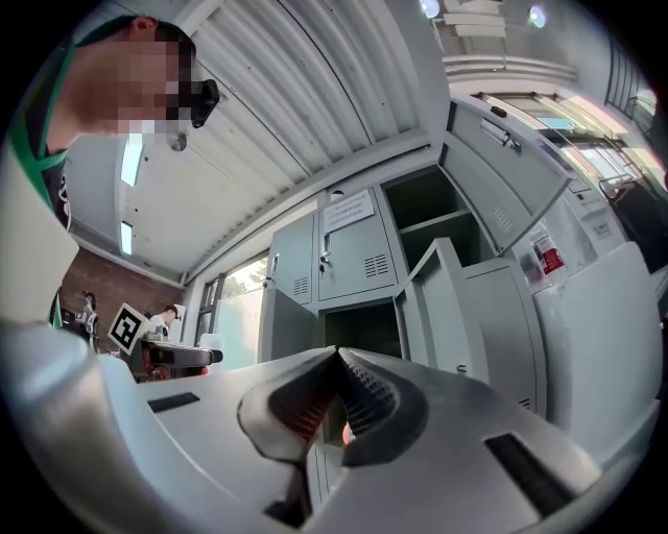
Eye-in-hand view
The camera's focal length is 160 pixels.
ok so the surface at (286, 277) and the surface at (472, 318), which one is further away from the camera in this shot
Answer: surface at (286, 277)
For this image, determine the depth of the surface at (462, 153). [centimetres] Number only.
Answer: 33.0
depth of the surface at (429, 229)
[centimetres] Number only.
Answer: 49.6
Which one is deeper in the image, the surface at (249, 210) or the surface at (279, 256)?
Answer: surface at (249, 210)
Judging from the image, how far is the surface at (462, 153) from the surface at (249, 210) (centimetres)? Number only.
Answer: 229.8
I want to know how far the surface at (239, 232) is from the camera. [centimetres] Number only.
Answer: 205.4
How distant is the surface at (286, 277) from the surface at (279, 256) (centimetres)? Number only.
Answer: 14.8
